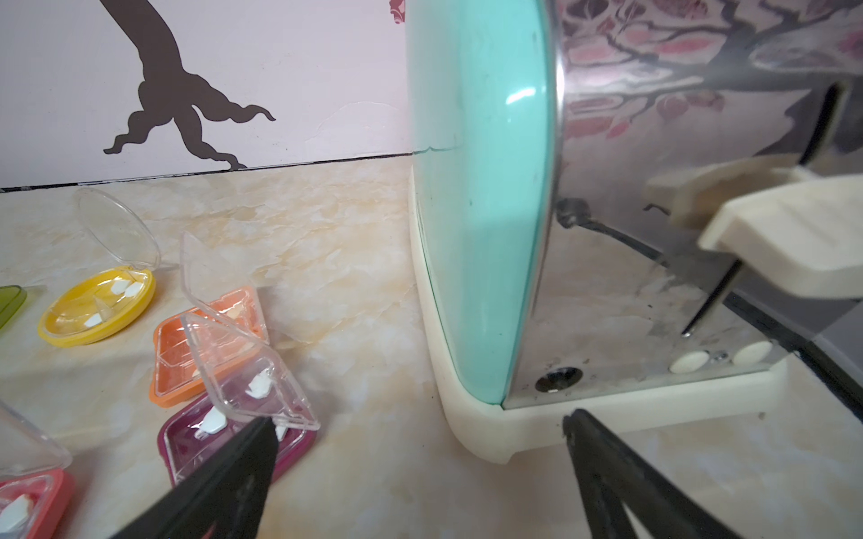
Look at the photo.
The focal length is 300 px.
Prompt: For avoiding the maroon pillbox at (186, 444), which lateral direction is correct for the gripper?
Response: right

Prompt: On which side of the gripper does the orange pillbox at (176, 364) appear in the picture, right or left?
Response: left

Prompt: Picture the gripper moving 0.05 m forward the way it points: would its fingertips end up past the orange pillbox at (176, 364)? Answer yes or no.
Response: No.

